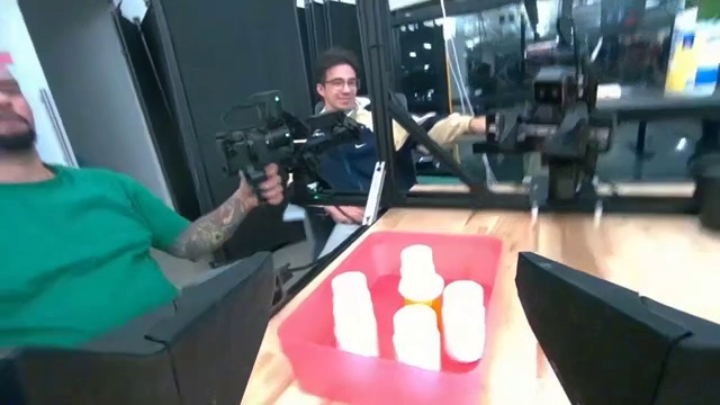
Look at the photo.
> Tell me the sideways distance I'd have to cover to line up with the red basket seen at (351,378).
0.025 m to the left.
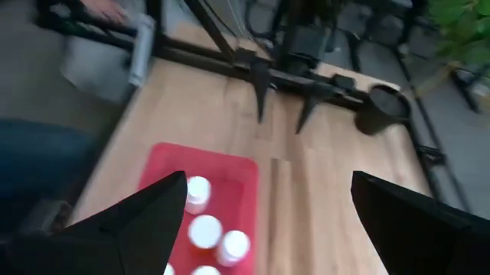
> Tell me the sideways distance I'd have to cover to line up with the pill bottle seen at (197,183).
0.092 m to the left.
